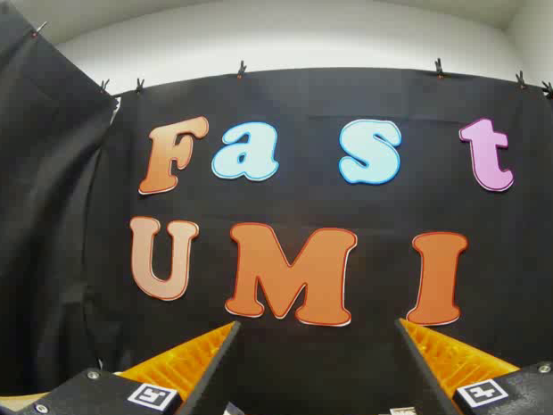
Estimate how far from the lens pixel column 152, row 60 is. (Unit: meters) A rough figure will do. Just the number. 1.85
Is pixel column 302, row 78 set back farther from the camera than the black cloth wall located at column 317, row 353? Yes
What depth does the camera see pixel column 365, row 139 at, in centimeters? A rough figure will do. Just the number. 86
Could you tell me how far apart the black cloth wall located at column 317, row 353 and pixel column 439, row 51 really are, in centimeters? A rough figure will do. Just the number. 224
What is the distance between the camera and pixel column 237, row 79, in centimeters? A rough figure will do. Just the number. 111
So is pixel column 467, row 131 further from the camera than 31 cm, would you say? Yes
